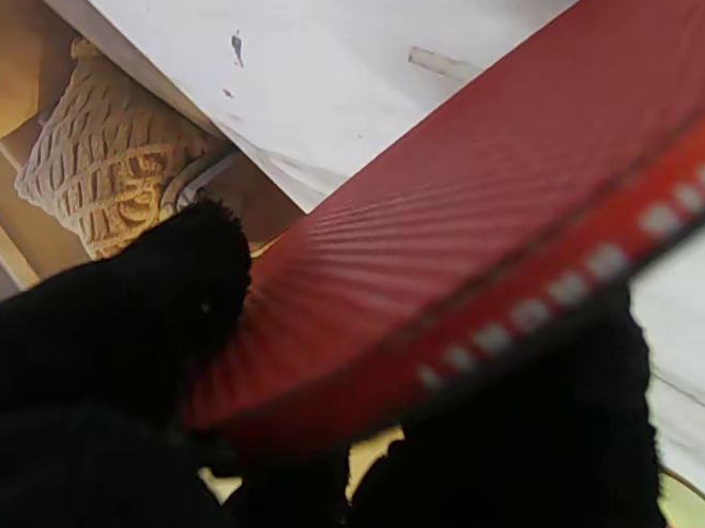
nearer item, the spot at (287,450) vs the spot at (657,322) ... The spot at (287,450).
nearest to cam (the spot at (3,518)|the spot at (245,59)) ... The spot at (3,518).
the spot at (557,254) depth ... 6.6 cm.
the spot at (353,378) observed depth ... 6.9 cm.
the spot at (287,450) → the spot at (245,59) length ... 30.4 cm.
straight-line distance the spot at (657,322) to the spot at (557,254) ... 20.3 cm.
